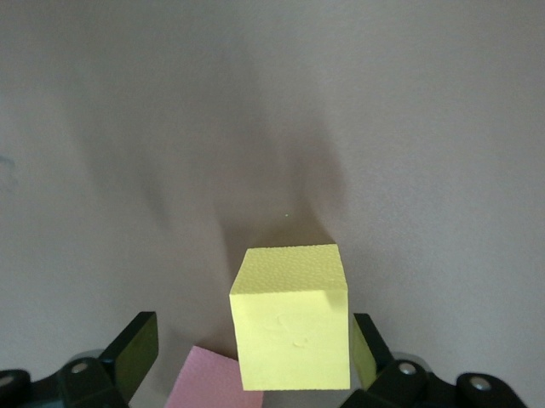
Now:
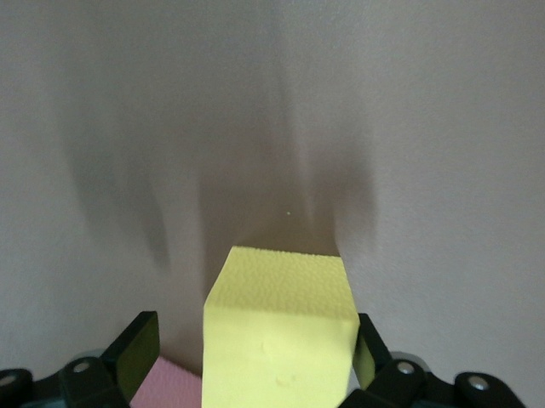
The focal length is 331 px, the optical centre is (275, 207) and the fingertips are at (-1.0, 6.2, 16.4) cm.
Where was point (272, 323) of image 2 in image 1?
[282, 300]
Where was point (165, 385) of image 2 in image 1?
[212, 369]
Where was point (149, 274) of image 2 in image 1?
[183, 281]
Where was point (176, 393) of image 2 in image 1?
[222, 374]
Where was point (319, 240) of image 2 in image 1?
[317, 233]
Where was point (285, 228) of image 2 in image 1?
[286, 227]
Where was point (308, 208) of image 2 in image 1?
[302, 208]
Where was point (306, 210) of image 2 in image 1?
[300, 210]
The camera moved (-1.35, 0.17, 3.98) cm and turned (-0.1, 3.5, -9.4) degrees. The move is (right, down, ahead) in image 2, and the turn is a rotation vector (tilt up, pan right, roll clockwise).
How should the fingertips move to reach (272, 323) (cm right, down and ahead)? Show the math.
Same point in image 1: (282, 300)
Lens distortion: small
Without the rotation = (282, 300) rotated by (0.1, -3.5, 9.4) degrees = (247, 298)
Disparity in x = 247 - 272 = -25 px
Pixels from centre = 247 - 275 = -28 px
Depth = (focal length * move right - pixels from centre * move ahead) / disparity = (331 * (-1.35) - (-28) * 3.98) / (-25) = (-446.85 - (-111.44)) / (-25) = -335.41 / (-25) = 13.4 cm
Right of the camera = (x - centre x) * depth / focal length = (272 - 275) * 13.4 / 331 = -0.1 cm
Down from the camera = (y - centre y) * depth / focal length = (323 - 207) * 13.4 / 331 = 4.7 cm
Offset = (right, down, depth) - fingertips = (-0.1, 4.7, 13.4) - (-1.0, 6.2, 16.4) = (0.9, -1.5, -3.0) cm
If I closed now, would that point be between the fingertips? maybe
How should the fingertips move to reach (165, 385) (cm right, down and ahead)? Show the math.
Same point in image 1: (212, 369)
Lens distortion: small
Without the rotation = (212, 369) rotated by (0.1, -3.5, 9.4) degrees = (165, 357)
Disparity in y = 357 - 385 = -28 px
Pixels from centre = 357 - 207 = 150 px
Depth = (focal length * move down - pixels from centre * move ahead) / disparity = (331 * 0.17 - 150 * 3.98) / (-28) = (56.27 - 597) / (-28) = -540.73 / (-28) = 19.3 cm
Right of the camera = (x - centre x) * depth / focal length = (165 - 275) * 19.3 / 331 = -6.4 cm
Down from the camera = (y - centre y) * depth / focal length = (385 - 207) * 19.3 / 331 = 10.4 cm
Offset = (right, down, depth) - fingertips = (-6.4, 10.4, 19.3) - (-1.0, 6.2, 16.4) = (-5.4, 4.2, 2.9) cm
If I closed now, would that point be between the fingertips? no
